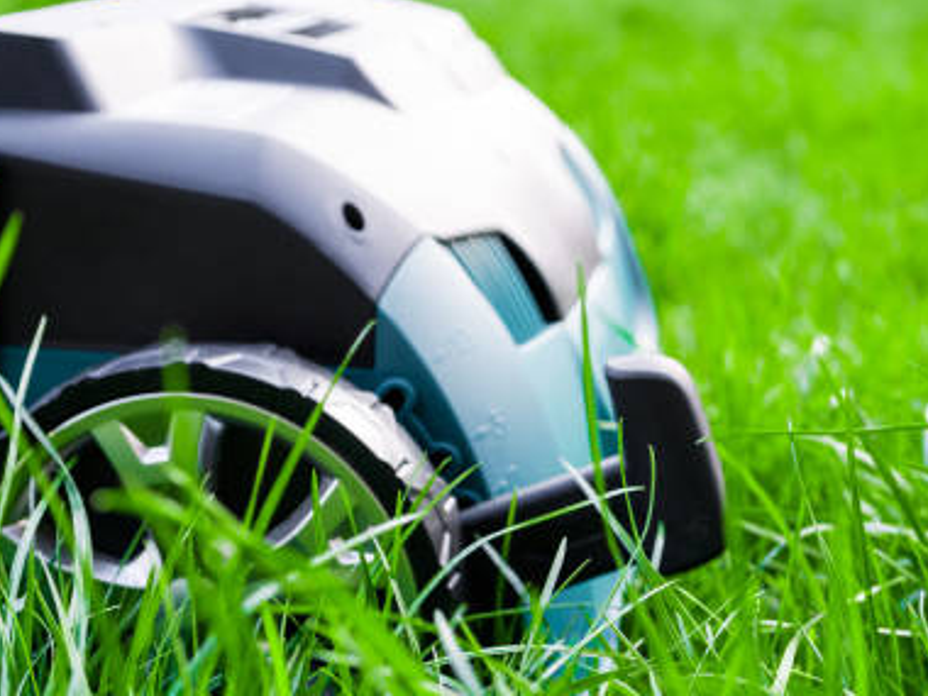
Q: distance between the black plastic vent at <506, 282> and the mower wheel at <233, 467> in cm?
16.6 cm
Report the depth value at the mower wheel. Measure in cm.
100.1 cm
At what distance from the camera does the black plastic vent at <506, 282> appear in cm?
109.5 cm
